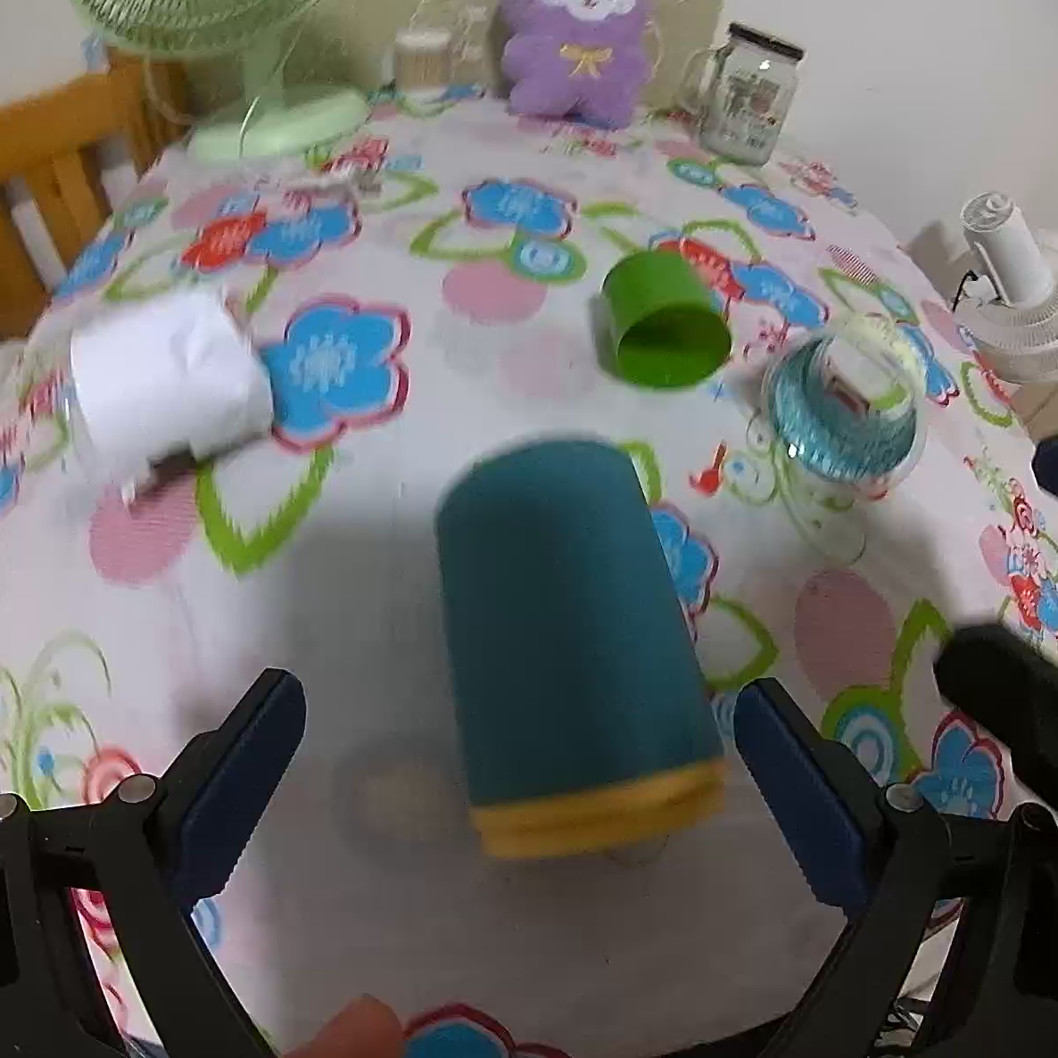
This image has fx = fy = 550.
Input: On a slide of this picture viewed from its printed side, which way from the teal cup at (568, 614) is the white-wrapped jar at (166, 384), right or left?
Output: Left.
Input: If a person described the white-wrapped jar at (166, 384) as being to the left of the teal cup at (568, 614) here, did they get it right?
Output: Yes.
